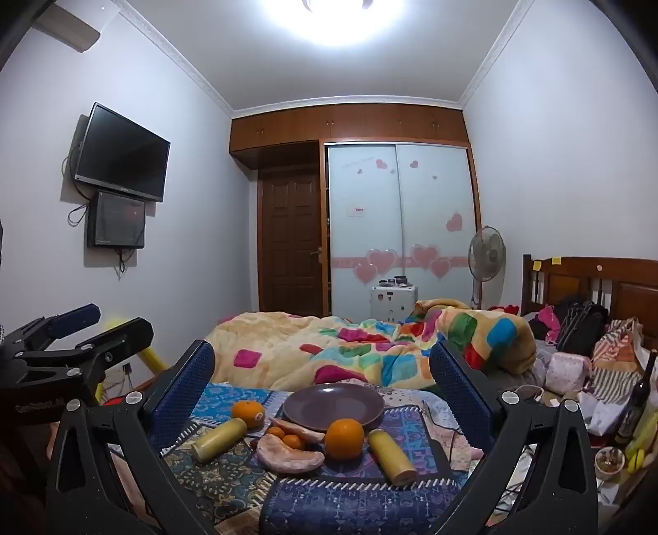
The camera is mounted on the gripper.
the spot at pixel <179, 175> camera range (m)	1.67
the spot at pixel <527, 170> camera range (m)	1.23
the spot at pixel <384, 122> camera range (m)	2.20
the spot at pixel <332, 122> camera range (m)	2.27
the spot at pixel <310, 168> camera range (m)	2.97
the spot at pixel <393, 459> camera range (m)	0.26
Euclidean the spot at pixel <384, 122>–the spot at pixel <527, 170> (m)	1.49
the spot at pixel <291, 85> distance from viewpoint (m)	1.99
